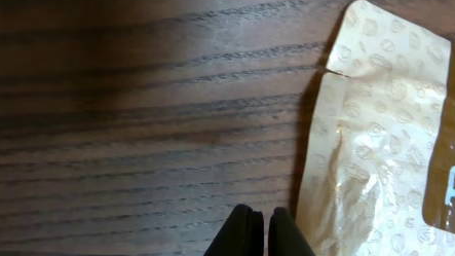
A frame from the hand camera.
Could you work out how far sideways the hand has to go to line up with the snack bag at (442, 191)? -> right: 6.6 cm
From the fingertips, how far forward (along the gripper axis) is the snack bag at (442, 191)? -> 2.3 cm
